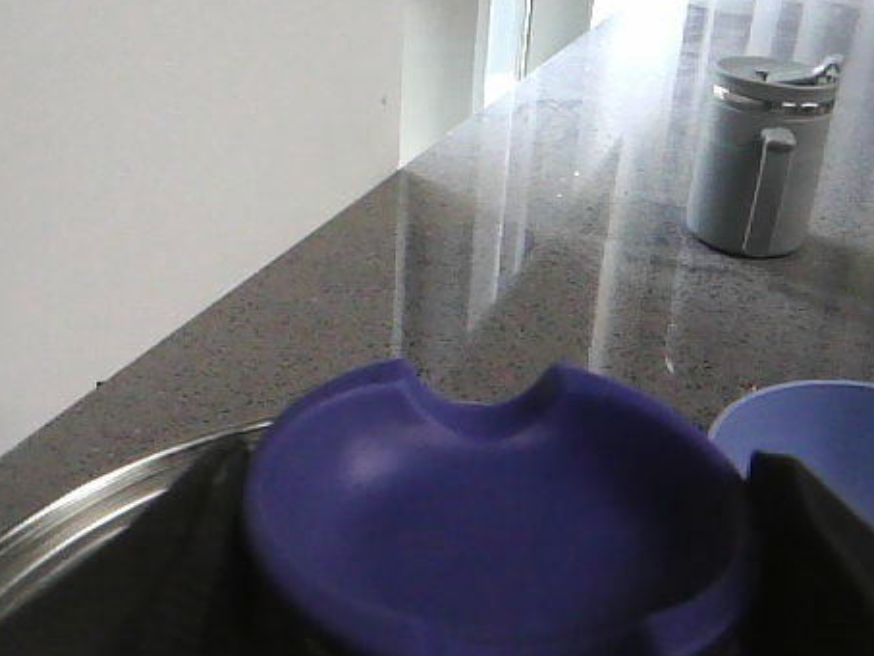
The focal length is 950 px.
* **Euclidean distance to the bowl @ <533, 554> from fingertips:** 1.4cm
